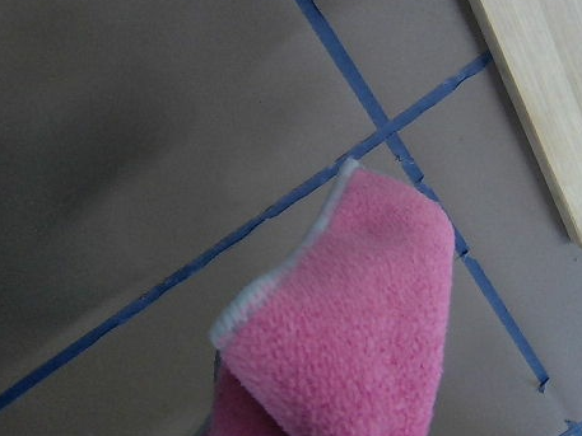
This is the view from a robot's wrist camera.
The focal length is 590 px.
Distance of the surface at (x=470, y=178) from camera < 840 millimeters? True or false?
true

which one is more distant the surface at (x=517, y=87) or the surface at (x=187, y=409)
the surface at (x=187, y=409)

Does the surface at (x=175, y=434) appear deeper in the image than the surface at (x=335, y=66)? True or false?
true

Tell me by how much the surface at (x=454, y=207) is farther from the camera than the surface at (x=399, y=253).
around 254 millimeters

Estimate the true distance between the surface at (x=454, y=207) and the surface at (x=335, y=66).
around 144 millimeters

